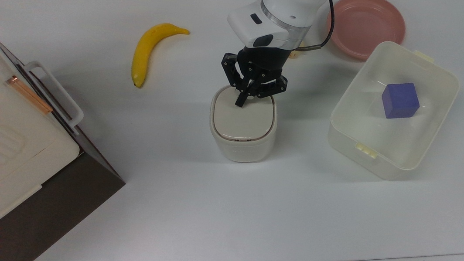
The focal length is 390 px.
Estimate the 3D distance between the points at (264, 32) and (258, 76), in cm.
12.8
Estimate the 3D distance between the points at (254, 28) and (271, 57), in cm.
7.6
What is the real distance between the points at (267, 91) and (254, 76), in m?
0.039
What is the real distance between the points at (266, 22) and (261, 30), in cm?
1.8
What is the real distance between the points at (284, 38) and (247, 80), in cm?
13.5
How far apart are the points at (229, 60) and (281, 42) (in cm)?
12.9
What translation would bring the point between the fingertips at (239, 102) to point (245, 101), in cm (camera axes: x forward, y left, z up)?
-1.3, -1.3, 0.2
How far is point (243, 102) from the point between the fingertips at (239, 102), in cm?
2.0
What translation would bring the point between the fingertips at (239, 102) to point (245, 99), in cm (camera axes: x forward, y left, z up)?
-1.7, -1.3, 0.5
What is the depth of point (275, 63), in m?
0.641
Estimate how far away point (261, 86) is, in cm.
73.1
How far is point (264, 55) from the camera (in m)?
0.629
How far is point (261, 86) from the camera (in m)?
0.731
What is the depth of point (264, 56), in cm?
63.0
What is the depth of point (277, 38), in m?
0.587
